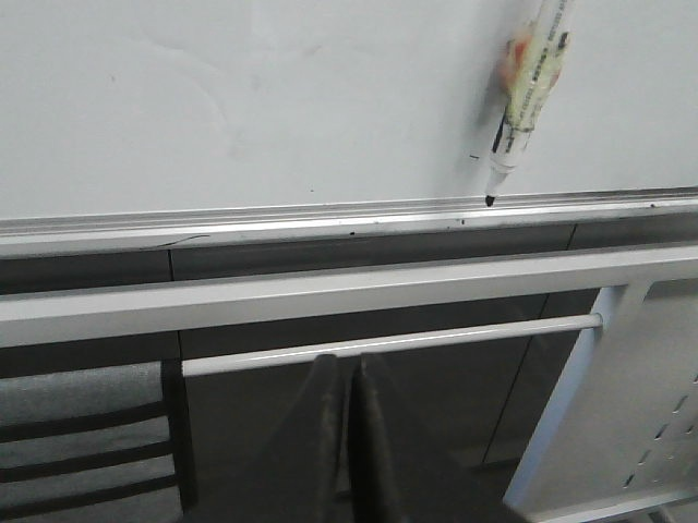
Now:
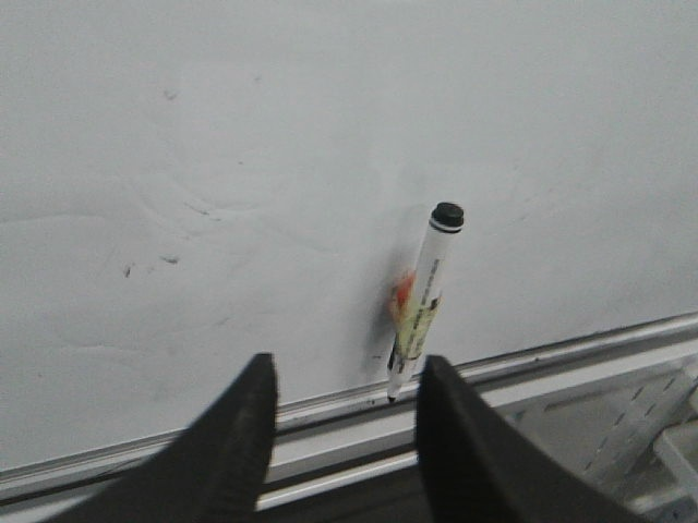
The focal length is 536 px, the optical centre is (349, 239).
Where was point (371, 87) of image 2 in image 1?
out of view
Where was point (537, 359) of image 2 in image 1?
[652, 205]
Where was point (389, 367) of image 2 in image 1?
[493, 152]
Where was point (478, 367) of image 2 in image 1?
[584, 202]
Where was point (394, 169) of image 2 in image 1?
out of view
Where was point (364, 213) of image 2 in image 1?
out of view
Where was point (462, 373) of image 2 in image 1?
[566, 206]
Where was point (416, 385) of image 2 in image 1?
[513, 209]
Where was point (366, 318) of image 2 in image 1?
[470, 92]
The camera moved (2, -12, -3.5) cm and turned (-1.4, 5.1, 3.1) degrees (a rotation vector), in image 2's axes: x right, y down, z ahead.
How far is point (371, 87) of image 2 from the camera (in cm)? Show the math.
In image 1: out of view, so can't triangulate
Estimated depth ≈ 20.5 cm
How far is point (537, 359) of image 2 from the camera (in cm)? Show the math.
In image 1: (652, 205)
Lens distortion: small
With the camera's turn undone = (652, 205) rotated by (1.4, -5.1, -3.1) degrees = (590, 179)
Shift in y = 179 − 359 = -180 px
Pixels from centre = 179 − 239 = -60 px
Depth = (focal length × move down − pixels from centre × move ahead) ÷ shift = (536 × (-12) − (-60) × (-3.5)) ÷ (-180) = (-6432 − 210) ÷ (-180) = -6642 ÷ (-180) = 36.9 cm
